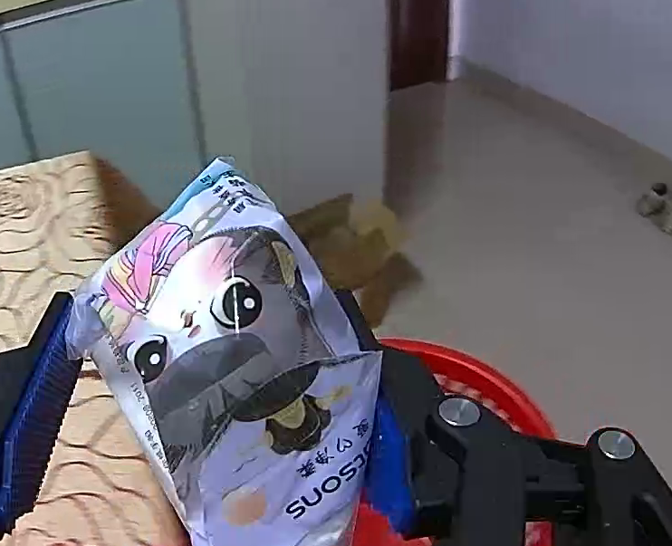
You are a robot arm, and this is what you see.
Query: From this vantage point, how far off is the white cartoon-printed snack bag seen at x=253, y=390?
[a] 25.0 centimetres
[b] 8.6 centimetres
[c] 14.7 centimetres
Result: b
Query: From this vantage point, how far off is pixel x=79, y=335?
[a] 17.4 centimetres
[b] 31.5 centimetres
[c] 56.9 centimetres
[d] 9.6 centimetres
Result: d
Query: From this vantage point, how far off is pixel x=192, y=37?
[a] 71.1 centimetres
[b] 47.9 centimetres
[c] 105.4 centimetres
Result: c
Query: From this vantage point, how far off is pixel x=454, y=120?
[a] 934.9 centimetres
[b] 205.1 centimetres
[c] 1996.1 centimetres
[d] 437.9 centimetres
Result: b
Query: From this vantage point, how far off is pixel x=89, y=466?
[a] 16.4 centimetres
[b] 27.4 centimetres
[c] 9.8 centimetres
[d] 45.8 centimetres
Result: b
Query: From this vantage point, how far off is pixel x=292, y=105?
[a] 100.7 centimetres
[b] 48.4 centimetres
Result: a
